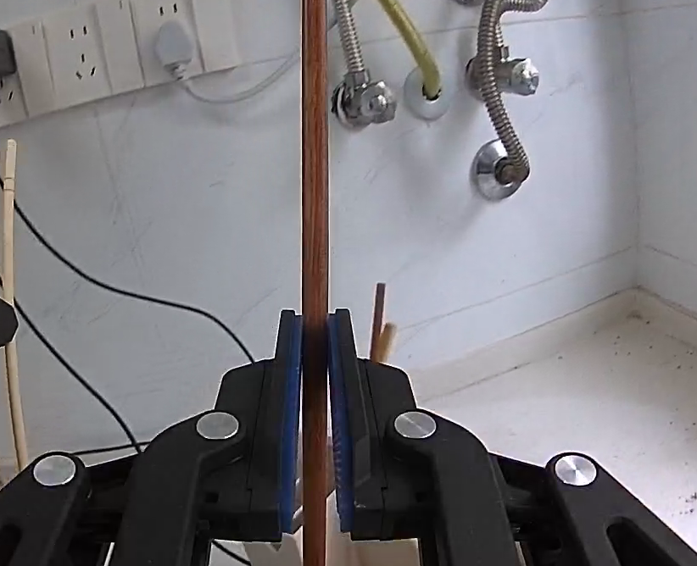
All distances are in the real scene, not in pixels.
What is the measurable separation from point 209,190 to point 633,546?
461mm

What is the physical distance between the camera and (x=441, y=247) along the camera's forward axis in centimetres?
55.3

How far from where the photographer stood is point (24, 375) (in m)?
0.486

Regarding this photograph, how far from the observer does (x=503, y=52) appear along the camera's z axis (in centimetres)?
44.6

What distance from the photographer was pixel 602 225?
0.606 meters

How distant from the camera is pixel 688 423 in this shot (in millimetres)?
447

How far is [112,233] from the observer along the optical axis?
0.460m

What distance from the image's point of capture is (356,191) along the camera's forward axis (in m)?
0.507

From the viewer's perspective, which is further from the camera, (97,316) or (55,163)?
(97,316)

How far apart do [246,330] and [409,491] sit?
0.468 metres

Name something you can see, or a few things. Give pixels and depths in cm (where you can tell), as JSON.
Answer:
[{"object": "white counter", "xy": [609, 426], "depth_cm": 48.5}, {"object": "dark brown chopstick", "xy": [313, 171]}]

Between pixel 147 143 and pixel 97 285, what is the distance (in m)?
0.152

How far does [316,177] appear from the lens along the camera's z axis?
130 millimetres

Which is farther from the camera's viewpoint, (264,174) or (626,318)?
(626,318)

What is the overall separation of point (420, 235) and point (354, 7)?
9.48 inches

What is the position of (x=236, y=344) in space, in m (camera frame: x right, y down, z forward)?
(-0.115, 0.066, 0.533)

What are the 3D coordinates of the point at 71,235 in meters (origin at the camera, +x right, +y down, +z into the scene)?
(-0.265, -0.038, 0.450)

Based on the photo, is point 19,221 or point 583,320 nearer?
point 19,221
